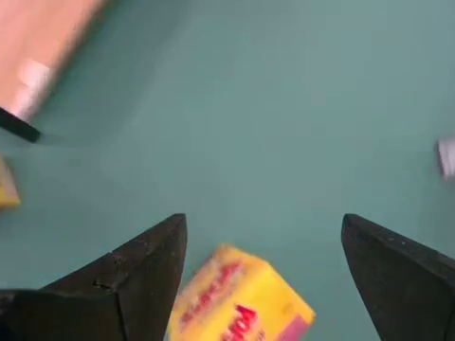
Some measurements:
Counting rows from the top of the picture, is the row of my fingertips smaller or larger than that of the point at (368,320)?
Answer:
Smaller
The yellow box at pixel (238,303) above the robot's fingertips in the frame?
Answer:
No
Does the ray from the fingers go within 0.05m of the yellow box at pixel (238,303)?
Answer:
No
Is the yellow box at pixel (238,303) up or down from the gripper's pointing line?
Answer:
Down
